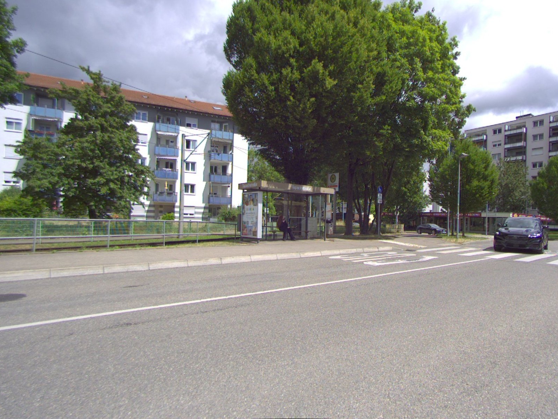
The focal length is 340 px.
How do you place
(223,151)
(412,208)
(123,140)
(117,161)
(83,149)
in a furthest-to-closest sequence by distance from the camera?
1. (412,208)
2. (223,151)
3. (117,161)
4. (123,140)
5. (83,149)

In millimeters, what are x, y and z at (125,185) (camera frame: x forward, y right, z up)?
(23640, -10325, 1553)

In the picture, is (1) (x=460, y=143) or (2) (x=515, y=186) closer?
(1) (x=460, y=143)

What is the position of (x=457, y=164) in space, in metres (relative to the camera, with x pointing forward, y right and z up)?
(24.48, 13.07, 3.17)

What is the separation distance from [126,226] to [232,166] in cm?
2325

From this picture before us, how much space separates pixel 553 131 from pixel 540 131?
8.05 feet

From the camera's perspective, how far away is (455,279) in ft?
25.5

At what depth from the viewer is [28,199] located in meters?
26.6

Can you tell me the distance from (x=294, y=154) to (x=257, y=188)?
3235mm

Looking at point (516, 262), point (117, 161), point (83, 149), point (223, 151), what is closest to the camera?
point (516, 262)

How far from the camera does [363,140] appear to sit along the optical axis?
720 inches

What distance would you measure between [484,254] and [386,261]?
4.78m

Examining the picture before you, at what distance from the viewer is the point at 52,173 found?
20.8 meters

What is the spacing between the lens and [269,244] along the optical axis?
12986mm

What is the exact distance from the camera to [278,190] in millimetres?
16716

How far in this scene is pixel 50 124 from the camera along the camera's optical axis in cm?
3945

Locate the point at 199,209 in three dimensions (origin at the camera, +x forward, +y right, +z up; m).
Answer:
(44.62, -10.15, 0.03)

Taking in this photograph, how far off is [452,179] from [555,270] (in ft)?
55.7

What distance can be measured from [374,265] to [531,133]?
262 ft

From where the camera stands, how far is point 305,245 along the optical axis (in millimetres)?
13070

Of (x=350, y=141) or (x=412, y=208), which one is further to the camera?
(x=412, y=208)

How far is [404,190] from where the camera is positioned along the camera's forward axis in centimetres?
3559
